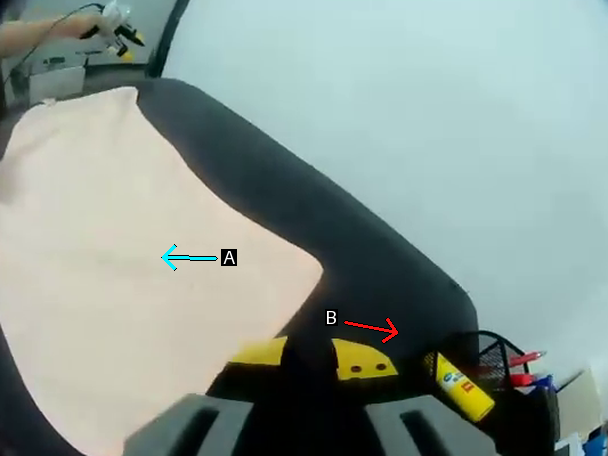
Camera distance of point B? approximately 260 millimeters
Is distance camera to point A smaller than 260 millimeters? yes
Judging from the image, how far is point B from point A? approximately 272 millimeters
